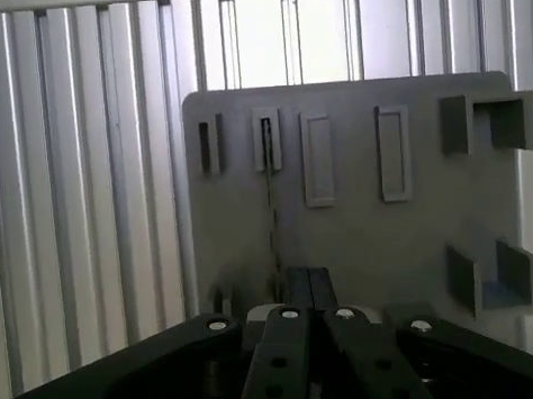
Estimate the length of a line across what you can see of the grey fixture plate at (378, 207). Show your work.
Actual size ≈ 20.7 cm
Edge pixels: (192, 220), (516, 207)
Apparent size = √((516 − 192)² + (220 − 207)²) = 324 px
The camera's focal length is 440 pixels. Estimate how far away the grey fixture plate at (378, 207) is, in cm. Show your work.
Distance from the camera = focal length × actual size / apparent size = 440 × 20.7 / 324 = 28.1 cm
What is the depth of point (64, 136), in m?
0.286
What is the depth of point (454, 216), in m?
0.280
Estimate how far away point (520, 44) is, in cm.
28.4
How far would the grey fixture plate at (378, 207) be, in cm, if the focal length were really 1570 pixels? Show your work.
Distance from the camera = focal length × actual size / apparent size = 1570 × 20.7 / 324 = 100.3 cm
